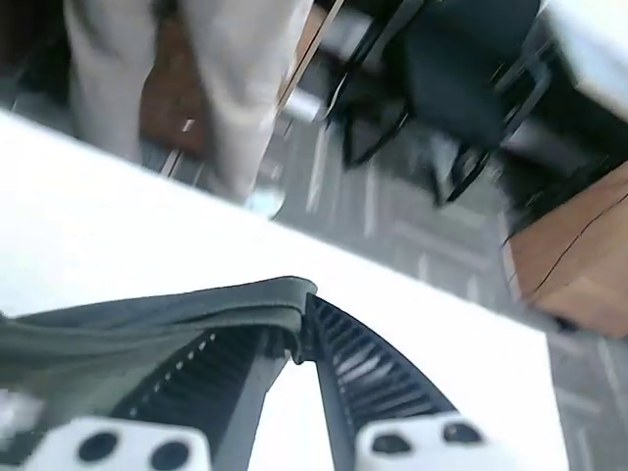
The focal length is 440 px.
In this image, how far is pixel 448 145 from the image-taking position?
1.903 metres

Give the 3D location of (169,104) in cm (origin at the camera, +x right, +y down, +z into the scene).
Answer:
(-39.5, -33.7, 113.9)

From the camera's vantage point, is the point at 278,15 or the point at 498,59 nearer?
the point at 278,15

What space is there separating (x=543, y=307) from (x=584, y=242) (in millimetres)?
268

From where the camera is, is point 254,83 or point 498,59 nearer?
point 254,83

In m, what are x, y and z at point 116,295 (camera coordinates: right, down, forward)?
(-0.166, 0.048, 0.357)

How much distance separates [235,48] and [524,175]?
1695 mm

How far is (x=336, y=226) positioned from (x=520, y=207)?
0.965 m

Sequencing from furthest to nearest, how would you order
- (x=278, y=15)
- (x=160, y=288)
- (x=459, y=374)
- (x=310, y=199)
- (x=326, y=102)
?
(x=326, y=102) → (x=310, y=199) → (x=278, y=15) → (x=459, y=374) → (x=160, y=288)

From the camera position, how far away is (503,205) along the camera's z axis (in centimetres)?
184.9

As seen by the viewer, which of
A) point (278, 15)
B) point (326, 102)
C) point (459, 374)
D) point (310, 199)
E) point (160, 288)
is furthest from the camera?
point (326, 102)

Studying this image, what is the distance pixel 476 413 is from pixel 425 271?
99.8cm

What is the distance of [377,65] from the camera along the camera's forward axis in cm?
171.9

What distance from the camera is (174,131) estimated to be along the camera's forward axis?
1209 millimetres

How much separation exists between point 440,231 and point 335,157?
45.5cm

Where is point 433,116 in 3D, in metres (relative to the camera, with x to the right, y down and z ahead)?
(0.324, -0.353, 1.308)

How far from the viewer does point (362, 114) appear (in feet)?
5.672

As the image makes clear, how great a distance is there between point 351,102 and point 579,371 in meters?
1.250

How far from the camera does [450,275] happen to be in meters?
1.478

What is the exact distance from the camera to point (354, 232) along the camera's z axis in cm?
138.7

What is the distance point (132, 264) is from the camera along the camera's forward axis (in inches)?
14.82

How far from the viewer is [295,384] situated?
0.385 metres

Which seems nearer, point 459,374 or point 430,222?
point 459,374
